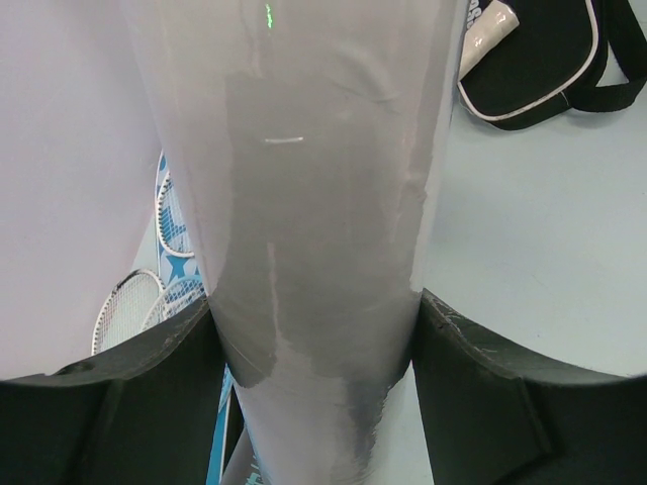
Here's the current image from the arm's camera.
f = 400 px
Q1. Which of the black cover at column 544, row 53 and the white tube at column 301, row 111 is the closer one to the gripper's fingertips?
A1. white tube

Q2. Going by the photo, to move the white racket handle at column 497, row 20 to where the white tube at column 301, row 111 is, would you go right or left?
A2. left

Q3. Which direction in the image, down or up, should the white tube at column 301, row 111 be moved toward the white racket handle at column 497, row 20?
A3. up

